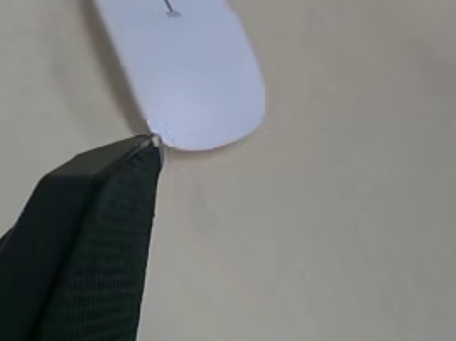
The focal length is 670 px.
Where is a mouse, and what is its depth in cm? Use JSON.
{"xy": [178, 44], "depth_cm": 27.7}
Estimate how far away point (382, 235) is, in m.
0.24
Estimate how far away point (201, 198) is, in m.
0.24
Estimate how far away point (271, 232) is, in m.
0.24
